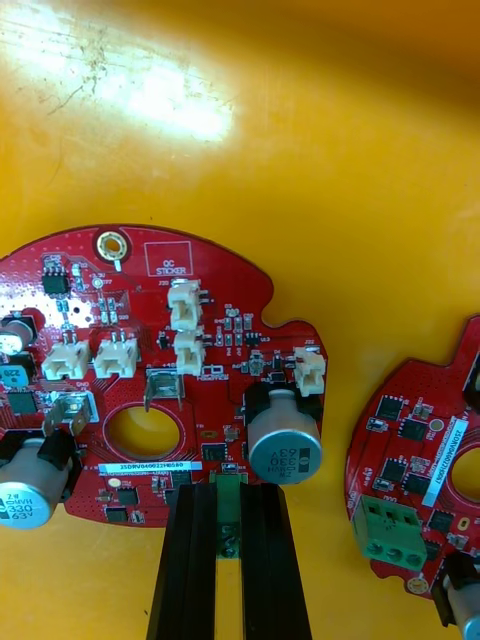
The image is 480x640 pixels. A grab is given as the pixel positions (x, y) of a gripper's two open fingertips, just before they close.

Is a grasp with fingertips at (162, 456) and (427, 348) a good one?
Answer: Yes

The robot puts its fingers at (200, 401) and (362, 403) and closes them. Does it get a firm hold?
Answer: Yes

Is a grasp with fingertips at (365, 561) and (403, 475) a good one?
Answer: Yes

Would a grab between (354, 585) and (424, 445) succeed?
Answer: Yes

